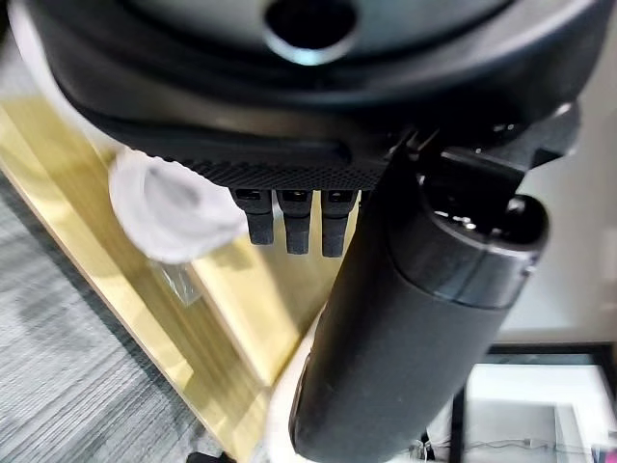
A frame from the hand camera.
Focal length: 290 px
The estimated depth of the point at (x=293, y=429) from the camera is 87 mm.
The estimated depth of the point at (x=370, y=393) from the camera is 69 mm.
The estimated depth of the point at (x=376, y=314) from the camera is 61 mm.
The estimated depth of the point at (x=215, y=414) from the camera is 483 mm.
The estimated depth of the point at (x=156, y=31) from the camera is 44 mm.
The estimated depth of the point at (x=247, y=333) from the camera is 290 mm.
